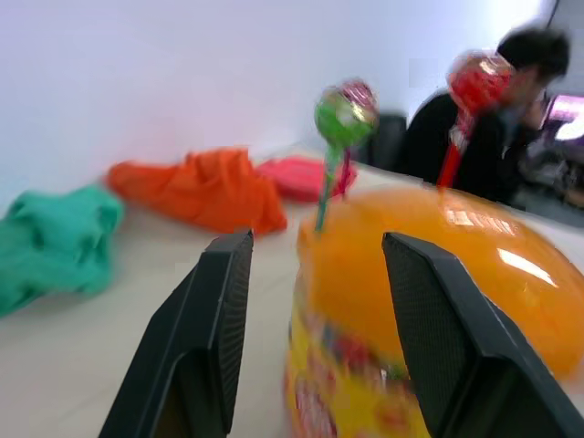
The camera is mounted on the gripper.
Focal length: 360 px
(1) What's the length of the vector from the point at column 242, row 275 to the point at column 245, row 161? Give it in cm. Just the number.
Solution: 50.3
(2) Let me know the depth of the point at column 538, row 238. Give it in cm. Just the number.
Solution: 17.9
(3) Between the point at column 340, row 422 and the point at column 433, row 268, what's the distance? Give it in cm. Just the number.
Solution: 12.1
